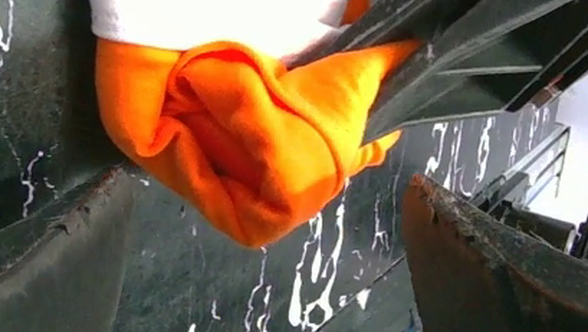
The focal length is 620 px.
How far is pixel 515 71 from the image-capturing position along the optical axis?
0.203 metres

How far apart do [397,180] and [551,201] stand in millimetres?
501

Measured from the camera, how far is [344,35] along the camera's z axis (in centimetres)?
18.6

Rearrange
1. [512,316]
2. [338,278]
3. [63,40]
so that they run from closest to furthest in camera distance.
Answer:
[512,316] → [63,40] → [338,278]

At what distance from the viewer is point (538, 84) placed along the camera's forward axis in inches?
8.42

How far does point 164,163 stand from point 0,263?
66mm

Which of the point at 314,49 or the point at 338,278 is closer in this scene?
the point at 314,49

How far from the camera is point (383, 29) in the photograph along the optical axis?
0.182 m

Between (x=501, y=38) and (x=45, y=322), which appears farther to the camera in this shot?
(x=501, y=38)

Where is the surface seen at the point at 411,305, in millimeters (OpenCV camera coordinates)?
(76, 90, 418)

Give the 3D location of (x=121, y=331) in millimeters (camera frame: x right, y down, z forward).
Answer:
(-50, 48, 184)

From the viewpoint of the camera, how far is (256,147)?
14.7cm

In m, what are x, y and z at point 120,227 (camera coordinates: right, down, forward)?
(-0.039, 0.014, 0.140)

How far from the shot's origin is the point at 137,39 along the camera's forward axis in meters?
0.140

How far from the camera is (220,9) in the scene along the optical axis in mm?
155

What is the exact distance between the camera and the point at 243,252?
8.99 inches

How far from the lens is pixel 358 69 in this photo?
0.559 ft

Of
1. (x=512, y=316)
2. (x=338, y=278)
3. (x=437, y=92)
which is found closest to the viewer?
(x=512, y=316)

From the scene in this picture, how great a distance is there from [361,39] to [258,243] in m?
0.068

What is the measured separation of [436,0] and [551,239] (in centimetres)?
36.3

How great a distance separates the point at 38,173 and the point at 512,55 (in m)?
0.146

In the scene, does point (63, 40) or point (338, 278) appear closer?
point (63, 40)
